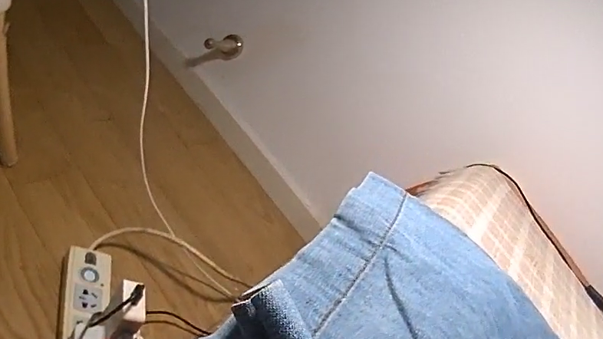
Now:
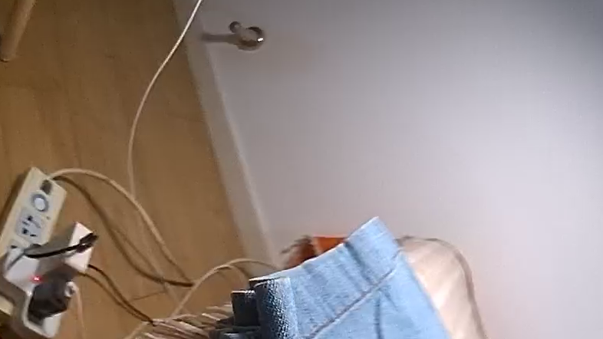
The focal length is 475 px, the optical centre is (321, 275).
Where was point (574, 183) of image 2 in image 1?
[585, 59]
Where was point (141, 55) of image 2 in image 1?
[137, 105]
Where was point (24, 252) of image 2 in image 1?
[89, 323]
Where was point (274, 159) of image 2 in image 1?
[298, 147]
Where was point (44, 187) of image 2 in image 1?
[88, 259]
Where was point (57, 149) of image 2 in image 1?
[89, 220]
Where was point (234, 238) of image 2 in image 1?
[293, 234]
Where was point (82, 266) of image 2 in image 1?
[141, 316]
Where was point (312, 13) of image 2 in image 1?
[275, 0]
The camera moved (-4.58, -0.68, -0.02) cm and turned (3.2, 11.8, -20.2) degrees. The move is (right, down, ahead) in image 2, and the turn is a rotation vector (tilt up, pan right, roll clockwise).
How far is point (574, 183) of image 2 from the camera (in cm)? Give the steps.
In image 1: (585, 59)
Lens distortion: too large to triangulate
Depth by eye ≈ 58.6 cm
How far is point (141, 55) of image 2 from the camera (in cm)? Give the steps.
In image 1: (137, 105)
Lens distortion: too large to triangulate
Depth by eye ≈ 65.7 cm
